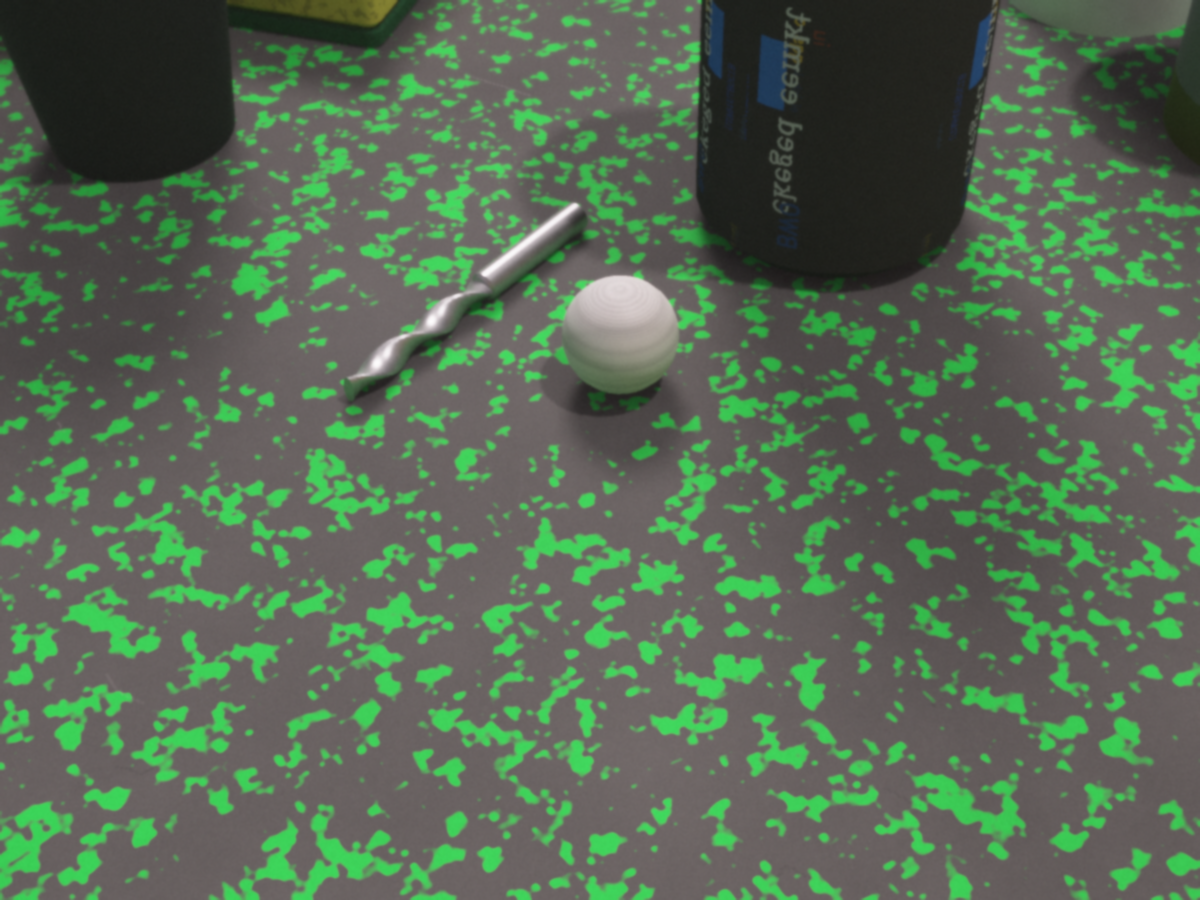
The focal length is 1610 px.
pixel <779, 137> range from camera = 354mm
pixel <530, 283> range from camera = 384mm
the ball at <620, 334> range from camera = 338mm
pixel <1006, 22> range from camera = 466mm
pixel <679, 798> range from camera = 281mm
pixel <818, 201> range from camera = 362mm
